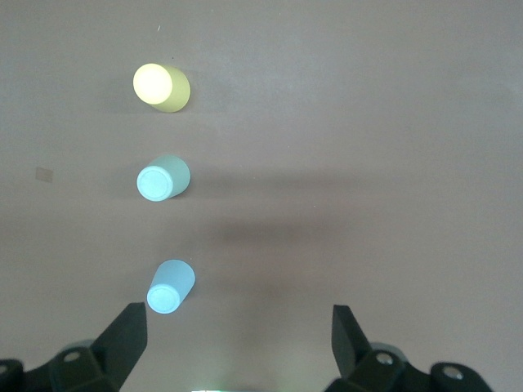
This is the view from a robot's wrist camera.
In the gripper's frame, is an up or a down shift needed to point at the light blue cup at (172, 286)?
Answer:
down
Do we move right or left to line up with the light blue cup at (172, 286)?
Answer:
left
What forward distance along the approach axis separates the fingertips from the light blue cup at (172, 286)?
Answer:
36 centimetres
